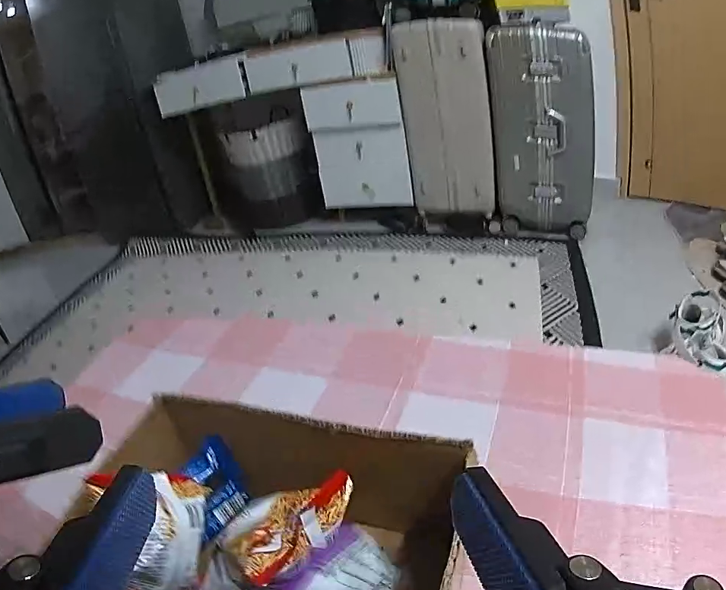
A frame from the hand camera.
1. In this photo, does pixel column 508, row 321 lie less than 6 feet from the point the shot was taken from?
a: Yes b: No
a
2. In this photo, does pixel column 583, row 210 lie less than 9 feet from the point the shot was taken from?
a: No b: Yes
b
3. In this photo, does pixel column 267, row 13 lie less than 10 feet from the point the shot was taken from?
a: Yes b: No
a
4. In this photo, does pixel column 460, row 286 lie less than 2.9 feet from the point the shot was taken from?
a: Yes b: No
b
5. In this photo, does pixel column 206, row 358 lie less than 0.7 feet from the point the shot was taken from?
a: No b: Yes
a
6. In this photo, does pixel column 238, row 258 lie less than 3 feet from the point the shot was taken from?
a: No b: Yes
a
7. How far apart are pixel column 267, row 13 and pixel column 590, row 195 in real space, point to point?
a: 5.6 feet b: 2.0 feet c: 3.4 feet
a
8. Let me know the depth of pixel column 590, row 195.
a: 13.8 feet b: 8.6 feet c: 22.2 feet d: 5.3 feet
d
